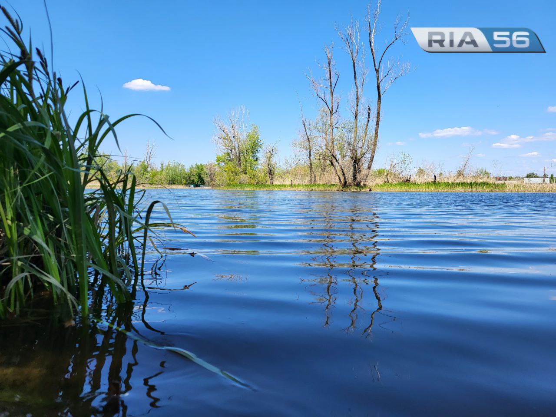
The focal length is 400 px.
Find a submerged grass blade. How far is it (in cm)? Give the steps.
Pixel: (180, 353)
Edge pixels: (95, 319), (253, 388)
Span in the image = √((253 − 95)² + (388 − 319)²) = 172 px
Physical span ≈ 32.0 cm
Distance = focal length × physical span / span in the image = 400 × 32.0 / 172 = 74.4 cm
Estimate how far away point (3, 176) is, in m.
0.835
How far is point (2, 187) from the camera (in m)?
0.844
